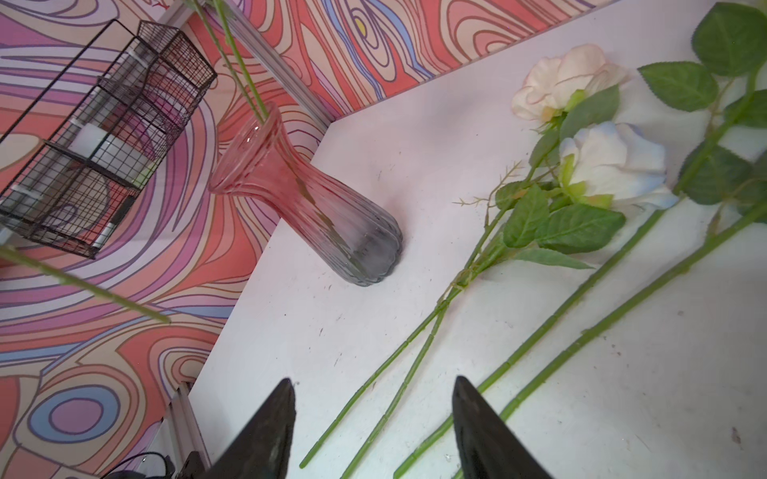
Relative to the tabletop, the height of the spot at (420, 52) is 1.4 inches.
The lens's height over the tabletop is 10.0 inches.
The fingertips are 6.8 inches off the tabletop.
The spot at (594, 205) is 1.2 inches above the tabletop.
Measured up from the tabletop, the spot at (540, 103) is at 1.4 inches.
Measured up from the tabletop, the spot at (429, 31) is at 2.3 inches.
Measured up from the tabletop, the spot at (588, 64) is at 1.8 inches.
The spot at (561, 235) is 0.9 inches above the tabletop.
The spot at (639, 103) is 0.0 inches above the tabletop.
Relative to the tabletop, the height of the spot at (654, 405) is 0.0 inches.
